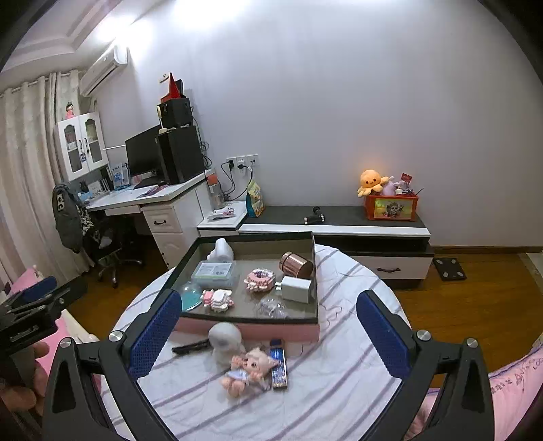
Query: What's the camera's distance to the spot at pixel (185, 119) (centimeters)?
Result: Estimated at 119.8 centimeters.
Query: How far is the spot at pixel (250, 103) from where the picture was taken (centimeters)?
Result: 120.6 centimeters, roughly.
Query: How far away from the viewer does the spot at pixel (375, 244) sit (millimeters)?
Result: It's 1093 millimeters away.
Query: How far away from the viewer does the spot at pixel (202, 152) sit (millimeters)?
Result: I'd say 1468 millimeters.
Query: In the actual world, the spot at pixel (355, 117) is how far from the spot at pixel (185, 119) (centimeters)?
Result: My estimate is 111.6 centimeters.
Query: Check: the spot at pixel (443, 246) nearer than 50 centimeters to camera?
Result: no
